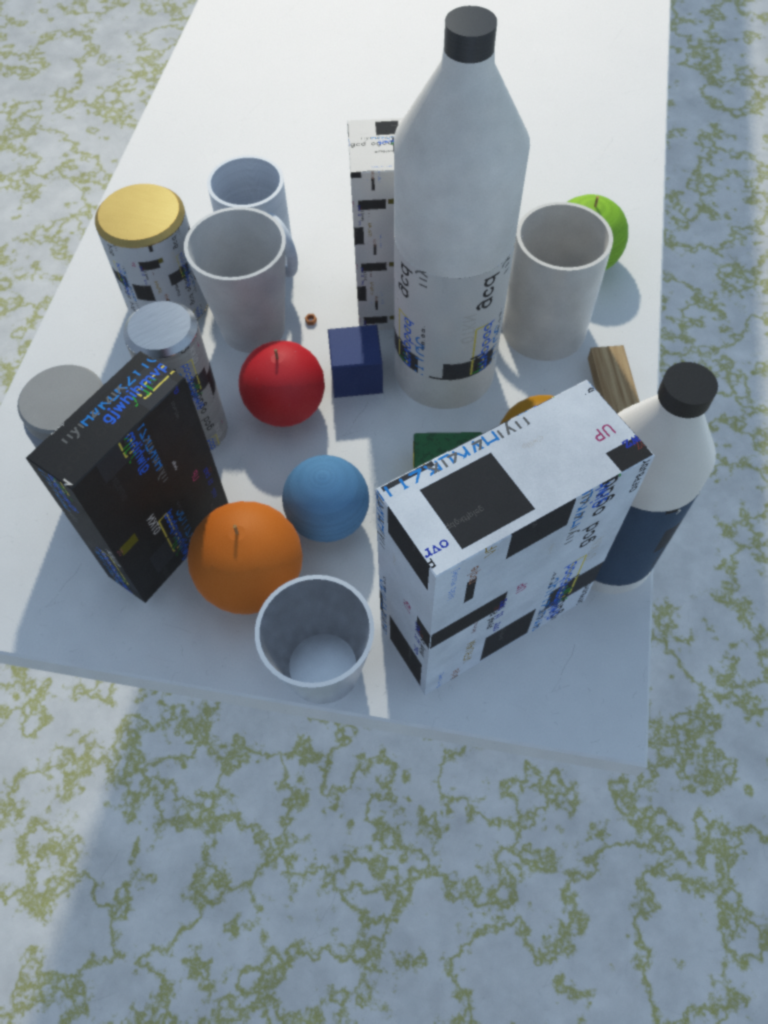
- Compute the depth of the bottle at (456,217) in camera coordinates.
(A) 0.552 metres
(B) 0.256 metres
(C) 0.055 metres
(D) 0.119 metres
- (A) 0.552 metres
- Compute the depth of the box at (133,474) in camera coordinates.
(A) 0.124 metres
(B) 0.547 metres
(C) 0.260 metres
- (B) 0.547 metres
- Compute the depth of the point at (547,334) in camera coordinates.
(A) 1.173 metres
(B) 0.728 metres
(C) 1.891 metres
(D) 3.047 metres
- (B) 0.728 metres
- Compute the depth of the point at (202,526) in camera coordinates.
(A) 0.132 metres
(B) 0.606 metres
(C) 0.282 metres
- (B) 0.606 metres
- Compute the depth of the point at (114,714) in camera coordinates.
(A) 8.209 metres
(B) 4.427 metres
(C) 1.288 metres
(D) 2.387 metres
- (C) 1.288 metres
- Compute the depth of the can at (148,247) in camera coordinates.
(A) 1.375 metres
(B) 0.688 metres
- (B) 0.688 metres
